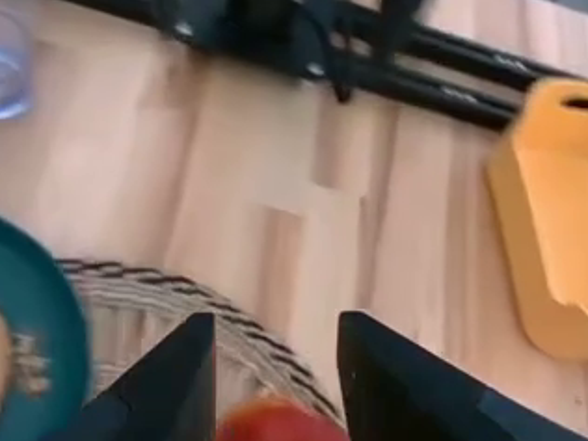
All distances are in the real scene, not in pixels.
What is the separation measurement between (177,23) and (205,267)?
190 millimetres

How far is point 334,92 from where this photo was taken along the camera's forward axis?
49.9 cm

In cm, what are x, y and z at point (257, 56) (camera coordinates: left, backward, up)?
(2.9, -46.3, 12.6)

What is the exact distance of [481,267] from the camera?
1.544 feet

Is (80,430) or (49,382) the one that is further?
(49,382)

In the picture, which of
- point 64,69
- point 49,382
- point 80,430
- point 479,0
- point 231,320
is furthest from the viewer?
point 479,0

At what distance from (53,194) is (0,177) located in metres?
0.036

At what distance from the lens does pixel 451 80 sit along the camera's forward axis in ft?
1.733

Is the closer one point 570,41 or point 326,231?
point 326,231

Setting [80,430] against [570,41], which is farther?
[570,41]

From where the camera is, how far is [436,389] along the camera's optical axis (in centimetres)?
7.6

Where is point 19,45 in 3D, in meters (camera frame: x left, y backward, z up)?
(0.177, -0.370, 0.113)

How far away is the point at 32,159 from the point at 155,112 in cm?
9.6

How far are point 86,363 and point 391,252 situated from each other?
0.769ft

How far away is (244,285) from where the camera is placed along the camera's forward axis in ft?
1.323

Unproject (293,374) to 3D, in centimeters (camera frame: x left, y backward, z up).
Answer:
(0.2, -38.1, -9.8)

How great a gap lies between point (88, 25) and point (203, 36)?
9.2 centimetres

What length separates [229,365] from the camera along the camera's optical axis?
37.4cm

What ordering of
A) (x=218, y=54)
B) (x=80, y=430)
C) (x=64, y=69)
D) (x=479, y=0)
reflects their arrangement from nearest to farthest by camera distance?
1. (x=80, y=430)
2. (x=64, y=69)
3. (x=218, y=54)
4. (x=479, y=0)

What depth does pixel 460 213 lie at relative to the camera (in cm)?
48.7

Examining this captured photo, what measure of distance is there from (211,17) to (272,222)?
0.167 metres

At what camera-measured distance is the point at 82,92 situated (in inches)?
16.78

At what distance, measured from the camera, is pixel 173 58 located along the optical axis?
18.30 inches
